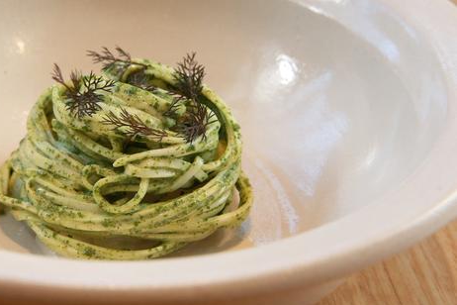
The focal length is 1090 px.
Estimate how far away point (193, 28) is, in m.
0.43
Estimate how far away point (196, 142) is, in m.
0.35
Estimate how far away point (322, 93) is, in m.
0.40
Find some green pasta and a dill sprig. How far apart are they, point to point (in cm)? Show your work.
Green pasta: at (124, 164), depth ≈ 34.7 cm
Dill sprig: at (190, 99), depth ≈ 36.3 cm
Difference in the image plane ≈ 3.1 cm
Depth difference = 36.3 - 34.7 = 1.6 cm
Straight-line distance = √(difference in the image plane² + depth difference²) = √(3.1² + 1.6²) = 3.5 cm
